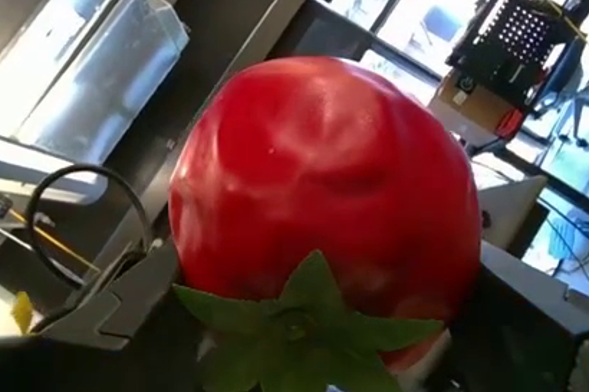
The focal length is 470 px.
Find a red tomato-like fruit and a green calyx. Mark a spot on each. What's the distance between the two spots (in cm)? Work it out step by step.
Red tomato-like fruit: at (322, 165), depth ≈ 7.0 cm
Green calyx: at (298, 343), depth ≈ 7.7 cm
Difference in the image plane ≈ 3.0 cm
Depth difference = 7.7 − 7.0 = 0.7 cm
Straight-line distance = √(difference in the image plane² + depth difference²) = √(3.0² + 0.7²) = 3.1 cm
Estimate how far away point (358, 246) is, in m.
0.071
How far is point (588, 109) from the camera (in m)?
3.328
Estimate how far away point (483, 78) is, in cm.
223.5
